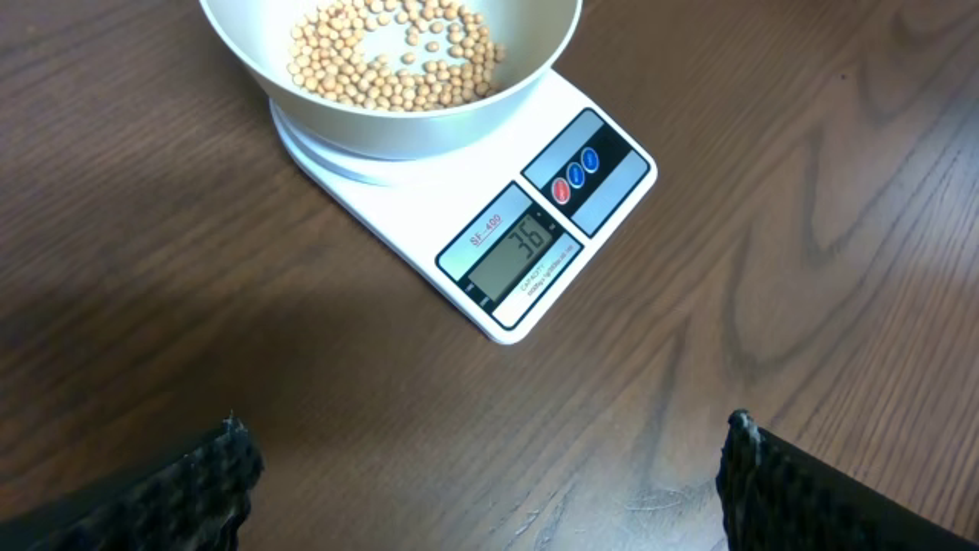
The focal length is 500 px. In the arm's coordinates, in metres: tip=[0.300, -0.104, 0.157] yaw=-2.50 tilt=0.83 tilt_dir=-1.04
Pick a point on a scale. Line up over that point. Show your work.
Scale: pixel (497, 213)
Going straight down, the gripper lands at: (451, 462)
Gap right in the image ≈ 0.019 m
Gap up in the image ≈ 0.128 m
Image right, in the arm's axes = (cos(yaw), sin(yaw)) = (cos(-2.50), sin(-2.50)) = (-0.801, -0.598)
Image up, in the arm's axes = (-sin(yaw), cos(yaw)) = (0.598, -0.801)
Move = gap right × image right + gap up × image up = 0.019 × (-0.801, -0.598) + 0.128 × (0.598, -0.801) = (0.061, -0.114) m
Target = tip + move = (0.300, -0.104) + (0.061, -0.114) = (0.361, -0.218) m
Length of the move = √(0.061² + (-0.114)²) = 0.129 m
Already lined up (within 0.02 m)? 0.129 ≥ 0.02, so no
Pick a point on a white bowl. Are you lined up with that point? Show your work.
White bowl: pixel (531, 25)
Going straight down, the gripper lands at: (451, 462)
Gap right in the image ≈ 0.030 m
Gap up in the image ≈ 0.211 m
Image right, in the arm's axes = (cos(yaw), sin(yaw)) = (cos(-2.50), sin(-2.50)) = (-0.801, -0.598)
Image up, in the arm's axes = (-sin(yaw), cos(yaw)) = (0.598, -0.801)
Move = gap right × image right + gap up × image up = 0.030 × (-0.801, -0.598) + 0.211 × (0.598, -0.801) = (0.102, -0.187) m
Target = tip + move = (0.300, -0.104) + (0.102, -0.187) = (0.402, -0.291) m
Length of the move = √(0.102² + (-0.187)²) = 0.213 m
Lined up (within 0.02 m)? 0.213 ≥ 0.02, so no
